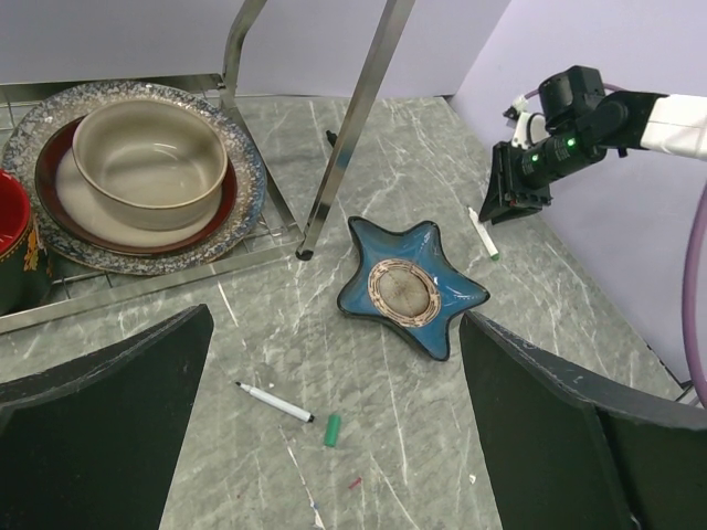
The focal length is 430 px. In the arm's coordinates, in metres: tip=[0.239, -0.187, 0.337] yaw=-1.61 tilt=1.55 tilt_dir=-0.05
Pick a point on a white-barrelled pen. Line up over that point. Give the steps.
White-barrelled pen: pixel (256, 392)
Going straight down, the gripper lands at: (224, 493)
Gap right in the picture ≈ 0.014 m
Gap up in the picture ≈ 0.096 m
Picture right, in the arm's axes = (cos(yaw), sin(yaw)) = (cos(-1.61), sin(-1.61)) = (-0.039, -0.999)
Picture up, in the arm's axes = (-sin(yaw), cos(yaw)) = (0.999, -0.039)
Move = gap right × picture right + gap up × picture up = 0.014 × (-0.039, -0.999) + 0.096 × (0.999, -0.039) = (0.095, -0.018) m
Target = tip + move = (0.239, -0.187) + (0.095, -0.018) = (0.334, -0.205) m
Distance to move = √(0.095² + (-0.018)²) = 0.097 m
Lined up already (within 0.02 m)? 0.097 ≥ 0.02, so no
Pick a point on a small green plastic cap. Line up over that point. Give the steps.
Small green plastic cap: pixel (335, 420)
Going straight down, the gripper lands at: (224, 493)
Gap right in the picture ≈ 0.099 m
Gap up in the picture ≈ 0.077 m
Picture right, in the arm's axes = (cos(yaw), sin(yaw)) = (cos(-1.61), sin(-1.61)) = (-0.039, -0.999)
Picture up, in the arm's axes = (-sin(yaw), cos(yaw)) = (0.999, -0.039)
Move = gap right × picture right + gap up × picture up = 0.099 × (-0.039, -0.999) + 0.077 × (0.999, -0.039) = (0.073, -0.102) m
Target = tip + move = (0.239, -0.187) + (0.073, -0.102) = (0.312, -0.289) m
Distance to move = √(0.073² + (-0.102)²) = 0.125 m
Lined up already (within 0.02 m)? 0.125 ≥ 0.02, so no
